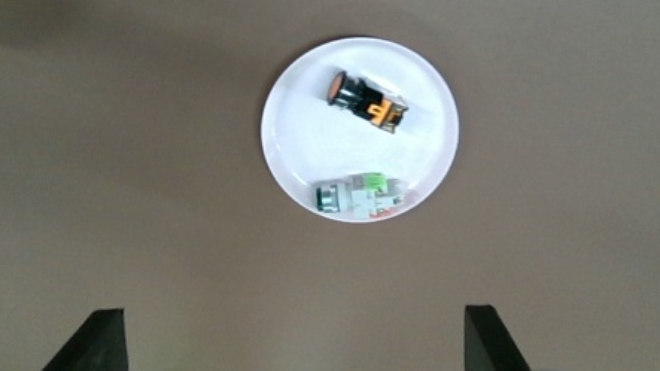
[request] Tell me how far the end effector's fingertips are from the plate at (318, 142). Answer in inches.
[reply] 16 inches
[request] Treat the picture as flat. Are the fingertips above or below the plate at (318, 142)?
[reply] below
